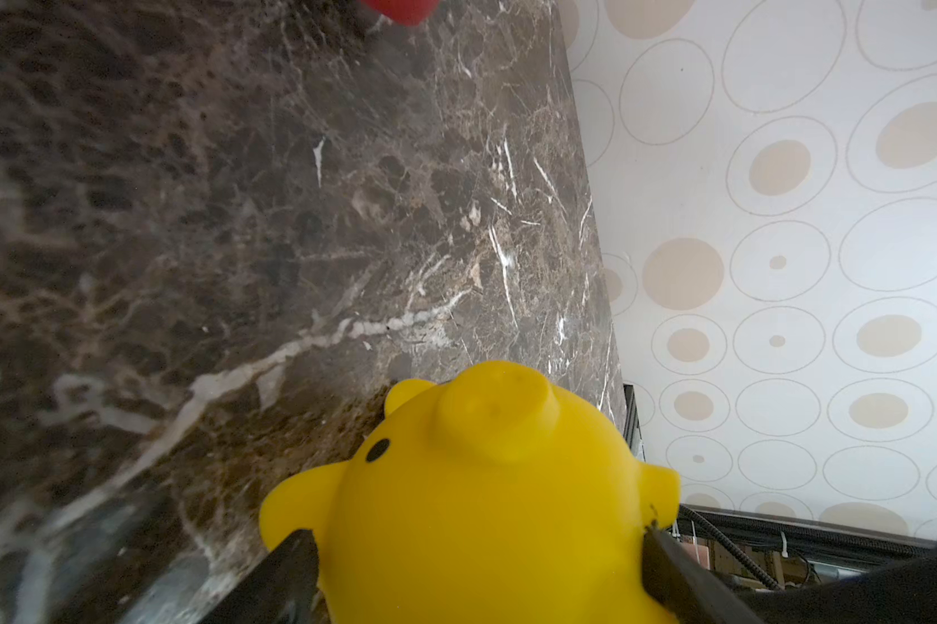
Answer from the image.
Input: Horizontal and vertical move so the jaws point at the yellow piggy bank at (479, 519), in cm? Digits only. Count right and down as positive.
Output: [+0.1, -2.0]
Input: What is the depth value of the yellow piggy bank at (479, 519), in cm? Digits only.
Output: 7.9
